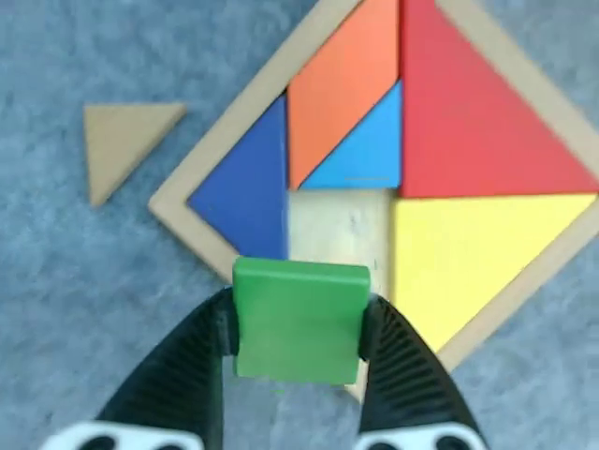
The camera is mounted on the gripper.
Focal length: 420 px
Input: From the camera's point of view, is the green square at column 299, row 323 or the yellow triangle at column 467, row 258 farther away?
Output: yellow triangle
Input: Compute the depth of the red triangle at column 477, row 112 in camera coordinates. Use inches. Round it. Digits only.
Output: 5
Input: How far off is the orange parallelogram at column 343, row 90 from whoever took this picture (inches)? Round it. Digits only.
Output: 5
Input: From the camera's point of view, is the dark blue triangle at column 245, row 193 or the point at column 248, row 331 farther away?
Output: dark blue triangle at column 245, row 193
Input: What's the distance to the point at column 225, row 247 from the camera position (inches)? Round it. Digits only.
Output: 6
